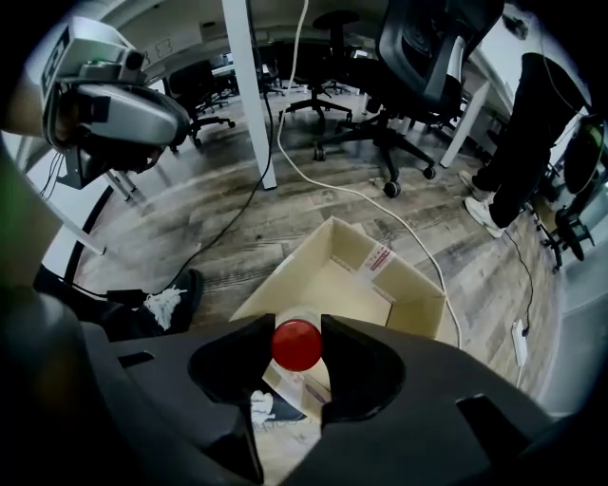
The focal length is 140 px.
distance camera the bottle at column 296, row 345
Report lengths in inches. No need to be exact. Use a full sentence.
The distance from the camera to the bottle at column 296, row 345 is 3 in.
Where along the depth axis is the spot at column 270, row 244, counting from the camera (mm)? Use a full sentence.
The spot at column 270, row 244 lies at roughly 444 mm from the camera.
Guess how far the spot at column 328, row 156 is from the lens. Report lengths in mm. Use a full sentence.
Looking through the camera, the spot at column 328, row 156 is about 688 mm away.
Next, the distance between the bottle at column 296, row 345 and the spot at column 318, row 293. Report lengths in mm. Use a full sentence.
distance from the bottle at column 296, row 345 to the spot at column 318, row 293 is roughly 293 mm
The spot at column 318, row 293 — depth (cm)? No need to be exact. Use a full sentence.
The z-distance from the camera to the spot at column 318, row 293 is 37 cm.
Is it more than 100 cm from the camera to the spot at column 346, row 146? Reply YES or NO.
NO.
